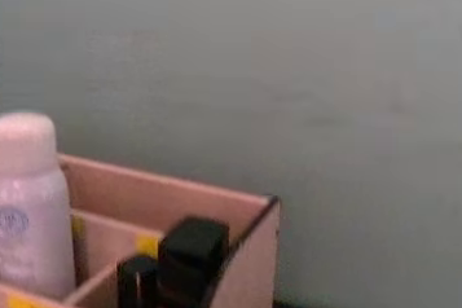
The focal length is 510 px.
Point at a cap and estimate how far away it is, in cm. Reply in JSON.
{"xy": [20, 136], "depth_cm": 26.6}
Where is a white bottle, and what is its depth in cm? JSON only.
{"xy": [27, 197], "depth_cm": 27.5}
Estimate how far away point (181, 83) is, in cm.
43.2
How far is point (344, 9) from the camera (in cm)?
36.6
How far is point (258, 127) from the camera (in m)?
0.422
